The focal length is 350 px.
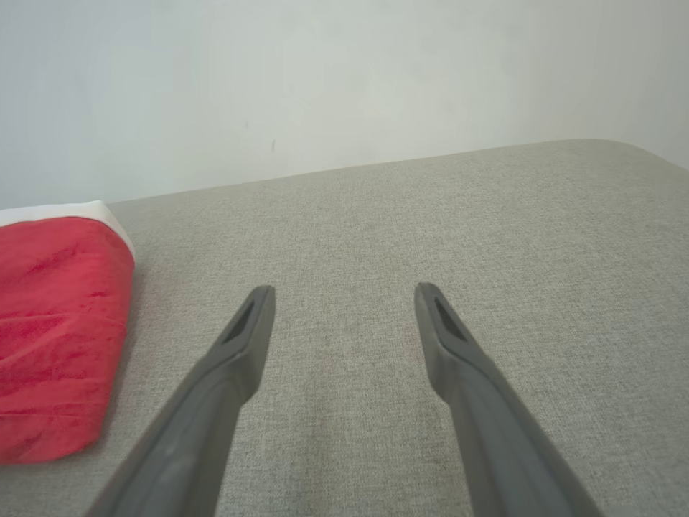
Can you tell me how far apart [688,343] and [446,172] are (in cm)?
26.8

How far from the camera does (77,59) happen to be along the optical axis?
22.17 inches

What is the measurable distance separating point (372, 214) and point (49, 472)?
0.896 ft

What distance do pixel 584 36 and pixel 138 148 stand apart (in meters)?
0.744

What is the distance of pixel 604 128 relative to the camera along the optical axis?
0.592m

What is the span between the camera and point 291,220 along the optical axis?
0.329 meters

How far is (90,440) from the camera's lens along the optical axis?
16.8 cm

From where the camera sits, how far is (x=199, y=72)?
56.9 cm

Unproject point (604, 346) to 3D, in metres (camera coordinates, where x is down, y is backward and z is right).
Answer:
(0.046, -0.175, 0.138)

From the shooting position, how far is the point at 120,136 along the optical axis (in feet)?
2.034

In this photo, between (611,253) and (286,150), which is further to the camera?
(286,150)

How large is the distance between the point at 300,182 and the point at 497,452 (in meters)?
0.397

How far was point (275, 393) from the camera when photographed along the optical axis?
0.181m

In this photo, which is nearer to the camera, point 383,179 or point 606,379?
point 606,379

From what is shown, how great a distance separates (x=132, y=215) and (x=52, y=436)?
0.292 metres

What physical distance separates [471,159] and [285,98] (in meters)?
0.329

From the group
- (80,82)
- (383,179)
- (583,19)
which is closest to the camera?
(383,179)

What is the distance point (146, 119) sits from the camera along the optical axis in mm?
606

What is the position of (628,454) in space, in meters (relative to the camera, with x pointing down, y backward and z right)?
(0.083, -0.134, 0.121)

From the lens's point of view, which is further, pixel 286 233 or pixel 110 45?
pixel 110 45

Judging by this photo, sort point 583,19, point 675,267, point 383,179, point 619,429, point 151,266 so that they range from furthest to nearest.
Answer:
point 583,19, point 383,179, point 151,266, point 675,267, point 619,429

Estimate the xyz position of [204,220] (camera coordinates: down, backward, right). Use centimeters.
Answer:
(-3.8, -35.9, -14.0)

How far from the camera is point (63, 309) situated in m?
0.204
